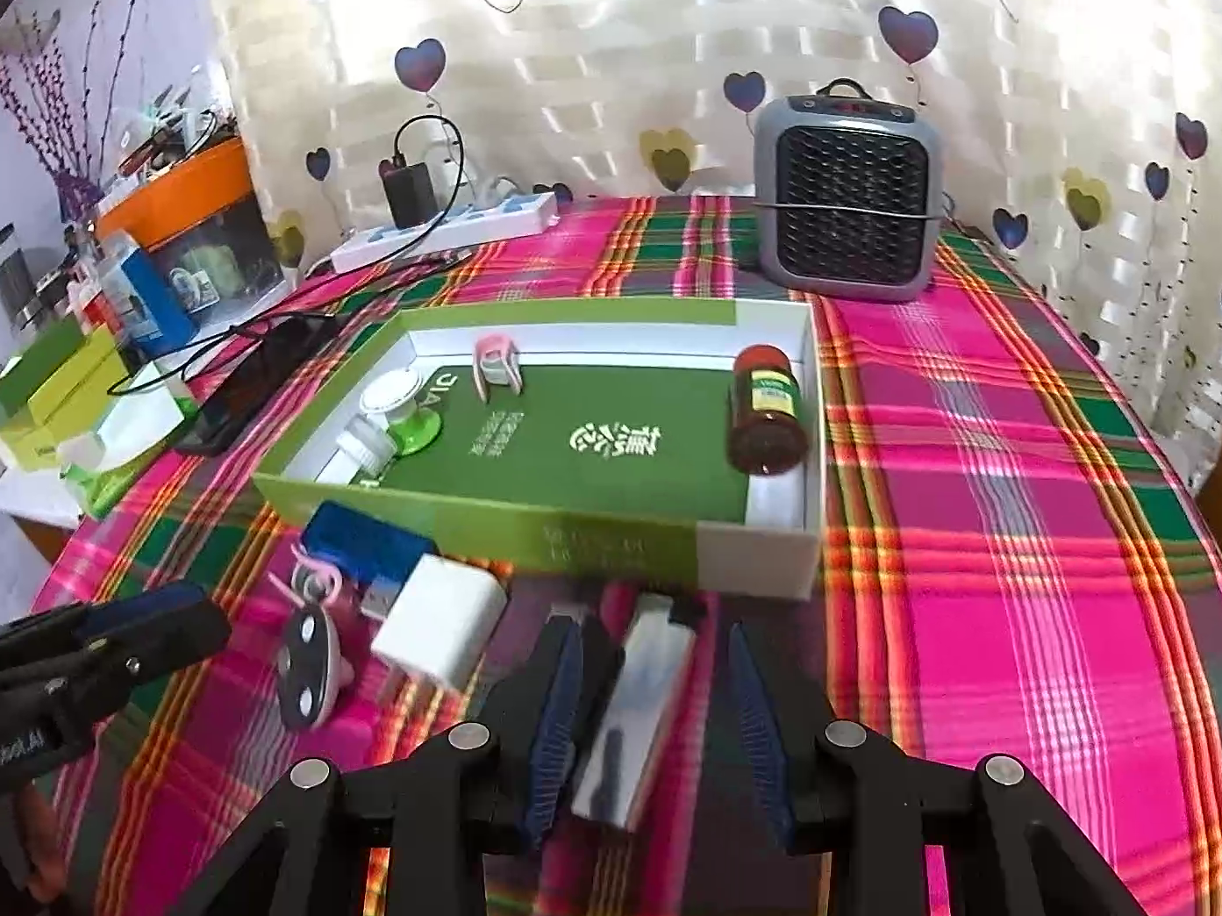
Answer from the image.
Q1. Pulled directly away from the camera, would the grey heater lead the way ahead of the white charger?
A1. Yes

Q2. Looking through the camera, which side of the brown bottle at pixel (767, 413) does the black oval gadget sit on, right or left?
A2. Left

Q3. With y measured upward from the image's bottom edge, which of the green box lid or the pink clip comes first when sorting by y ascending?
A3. The green box lid

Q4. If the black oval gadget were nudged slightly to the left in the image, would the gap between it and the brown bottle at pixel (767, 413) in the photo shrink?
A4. No

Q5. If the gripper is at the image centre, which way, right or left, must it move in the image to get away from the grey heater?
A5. Left

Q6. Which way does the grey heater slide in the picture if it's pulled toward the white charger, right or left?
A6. Left

